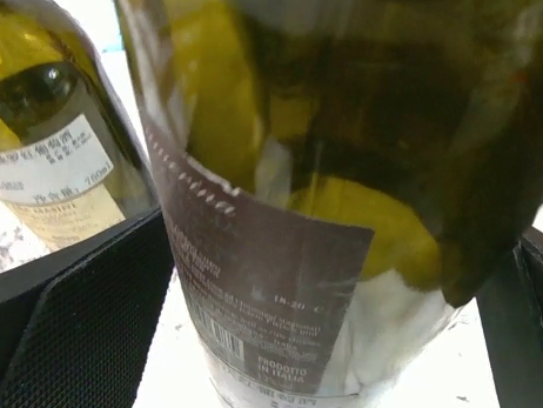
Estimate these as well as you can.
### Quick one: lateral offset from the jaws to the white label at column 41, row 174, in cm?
12.4 cm to the left

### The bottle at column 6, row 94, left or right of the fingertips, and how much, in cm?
12.0 cm to the left

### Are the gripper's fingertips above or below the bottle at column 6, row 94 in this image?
below

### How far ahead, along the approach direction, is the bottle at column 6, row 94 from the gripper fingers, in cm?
5.7 cm

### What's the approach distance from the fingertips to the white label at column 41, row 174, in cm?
5.1 cm

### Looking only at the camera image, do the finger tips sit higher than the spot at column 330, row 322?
yes

